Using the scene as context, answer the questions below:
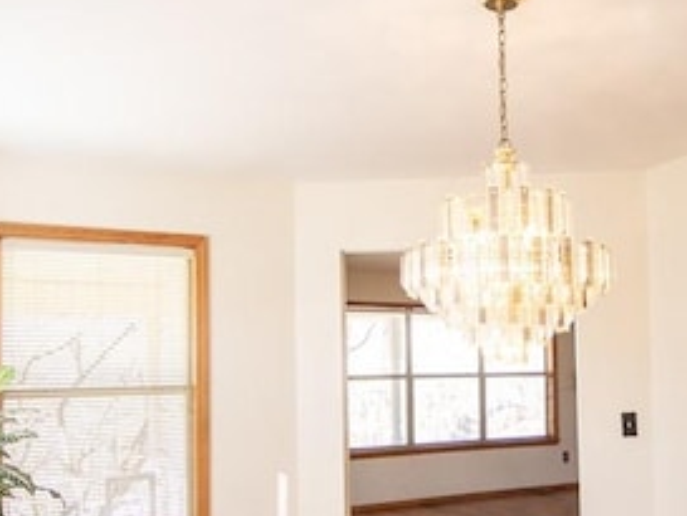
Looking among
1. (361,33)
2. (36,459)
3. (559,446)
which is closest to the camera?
(361,33)

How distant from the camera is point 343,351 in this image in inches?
157

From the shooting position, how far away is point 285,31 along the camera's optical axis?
2311 mm

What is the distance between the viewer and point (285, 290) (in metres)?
4.02

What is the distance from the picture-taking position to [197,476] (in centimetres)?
374

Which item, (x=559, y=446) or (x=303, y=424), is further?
(x=559, y=446)

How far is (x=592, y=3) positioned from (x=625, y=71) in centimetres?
53

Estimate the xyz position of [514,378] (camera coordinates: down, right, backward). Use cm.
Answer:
(135, 192, -824)

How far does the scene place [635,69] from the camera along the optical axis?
8.22 ft

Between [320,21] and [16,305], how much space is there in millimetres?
2169

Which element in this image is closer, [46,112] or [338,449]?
[46,112]

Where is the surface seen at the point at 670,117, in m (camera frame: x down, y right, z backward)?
(-0.55, 1.30, -2.97)

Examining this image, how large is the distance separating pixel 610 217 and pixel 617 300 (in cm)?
42

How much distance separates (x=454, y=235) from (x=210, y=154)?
69.5 inches

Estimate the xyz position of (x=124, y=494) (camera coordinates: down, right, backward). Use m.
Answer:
(1.14, -1.03, -3.65)

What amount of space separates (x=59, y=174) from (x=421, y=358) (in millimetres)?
4836

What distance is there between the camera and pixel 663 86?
2.66 metres

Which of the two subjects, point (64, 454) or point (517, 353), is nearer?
point (517, 353)

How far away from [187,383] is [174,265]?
1.93 feet

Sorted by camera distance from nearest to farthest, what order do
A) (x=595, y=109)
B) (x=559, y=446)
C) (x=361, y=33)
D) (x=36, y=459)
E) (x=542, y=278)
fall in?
(x=542, y=278), (x=361, y=33), (x=595, y=109), (x=36, y=459), (x=559, y=446)

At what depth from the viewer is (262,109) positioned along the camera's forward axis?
2.96 meters

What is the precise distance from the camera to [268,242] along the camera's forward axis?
403cm

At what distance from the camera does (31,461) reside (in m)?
3.54
